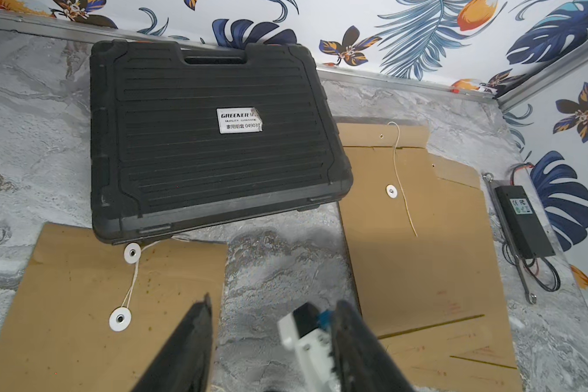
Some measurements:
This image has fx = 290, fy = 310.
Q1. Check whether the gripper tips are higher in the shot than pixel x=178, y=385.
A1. Yes.

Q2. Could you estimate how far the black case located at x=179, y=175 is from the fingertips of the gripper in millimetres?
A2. 307 mm.

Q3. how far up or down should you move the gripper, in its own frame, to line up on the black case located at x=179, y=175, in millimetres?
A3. Down by 105 mm.

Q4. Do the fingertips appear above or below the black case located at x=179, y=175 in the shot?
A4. Below.

